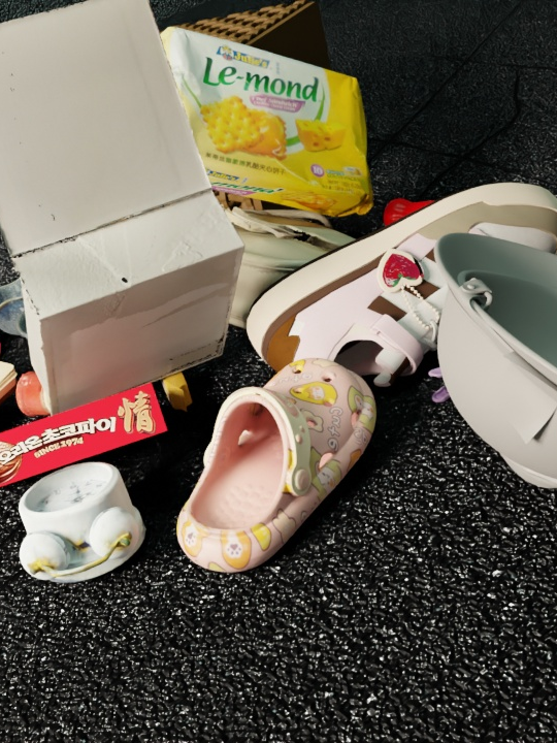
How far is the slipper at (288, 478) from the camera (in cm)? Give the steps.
Edge pixels: (348, 370), (185, 556)
True size parallel to the image plane ≈ 17.1 cm
Size in pixels = √((348 - 185)² + (556 - 370)²) = 247 px
Focal length ≈ 950 px
Depth = focal length · true size / size in pixels = 950 · 17.1 / 247 = 65.8 cm
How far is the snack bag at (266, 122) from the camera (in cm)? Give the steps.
Edge pixels: (162, 33), (371, 207)
True size parallel to the image plane ≈ 27.4 cm
Size in pixels = √((371 - 162)² + (207 - 33)²) = 272 px
Depth = focal length · true size / size in pixels = 950 · 27.4 / 272 = 95.7 cm
